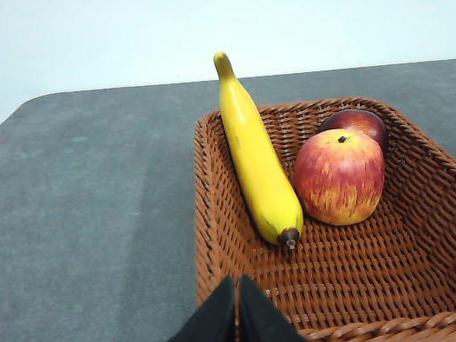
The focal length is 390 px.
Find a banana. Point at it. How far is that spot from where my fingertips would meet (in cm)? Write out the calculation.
Where the fingertips would meet: at (240, 287), depth ≈ 12.3 cm
Banana: at (271, 200), depth ≈ 28.7 cm
Ahead = object depth − fingertip depth = 28.7 − 12.3 = 16.4 cm
Right of the fingertips ≈ 2.4 cm
Down from the fingertips ≈ -2.4 cm
Distance = √(ahead² + right² + down²) = √(16.4² + 2.4² + (-2.4)²) = 16.7 cm
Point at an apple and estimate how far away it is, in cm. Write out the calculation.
Position in the image: (339, 167)
Edges: (338, 128), (338, 225)
Span in pixels = 225 − 128 = 97 px
Real span ≈ 7.7 cm
Distance from the camera = focal length × real span / span in pixels = 390 × 7.7 / 97 = 31.0 cm
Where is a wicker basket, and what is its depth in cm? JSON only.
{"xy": [407, 285], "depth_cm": 26.6}
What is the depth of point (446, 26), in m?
0.70
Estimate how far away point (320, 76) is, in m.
0.69
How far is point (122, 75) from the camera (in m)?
0.69
